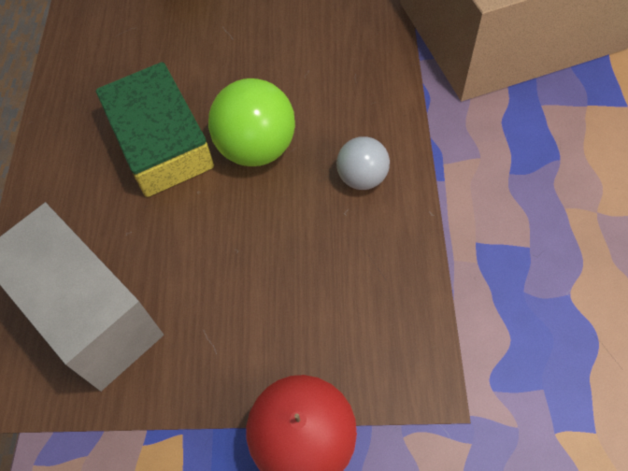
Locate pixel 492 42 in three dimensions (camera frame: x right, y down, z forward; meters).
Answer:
(0.133, -0.144, 0.474)

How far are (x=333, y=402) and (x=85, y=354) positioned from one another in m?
0.153

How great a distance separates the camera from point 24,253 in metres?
0.404

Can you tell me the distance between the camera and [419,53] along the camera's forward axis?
55.4cm

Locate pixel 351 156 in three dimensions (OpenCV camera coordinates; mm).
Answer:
(27, -58, 459)

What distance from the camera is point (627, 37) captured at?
530mm

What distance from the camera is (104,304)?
38.4 centimetres

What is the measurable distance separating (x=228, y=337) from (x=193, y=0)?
0.346 meters

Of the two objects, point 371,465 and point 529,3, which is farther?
point 529,3

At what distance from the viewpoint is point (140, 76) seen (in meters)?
0.504

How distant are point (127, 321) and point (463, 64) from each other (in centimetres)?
32.0

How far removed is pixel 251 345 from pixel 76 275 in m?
0.126

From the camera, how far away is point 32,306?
0.385 metres

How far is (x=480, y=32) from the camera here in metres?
0.459

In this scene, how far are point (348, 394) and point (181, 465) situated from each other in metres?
0.116

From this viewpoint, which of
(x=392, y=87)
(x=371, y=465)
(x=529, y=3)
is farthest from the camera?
(x=392, y=87)

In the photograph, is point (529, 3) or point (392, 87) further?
point (392, 87)

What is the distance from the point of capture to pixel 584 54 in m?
0.529

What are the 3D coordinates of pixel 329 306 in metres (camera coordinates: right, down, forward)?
(0.011, 0.050, 0.443)

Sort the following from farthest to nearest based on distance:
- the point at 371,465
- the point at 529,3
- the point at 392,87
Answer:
the point at 392,87, the point at 529,3, the point at 371,465

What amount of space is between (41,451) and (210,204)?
0.211 metres

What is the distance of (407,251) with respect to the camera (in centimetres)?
46.1
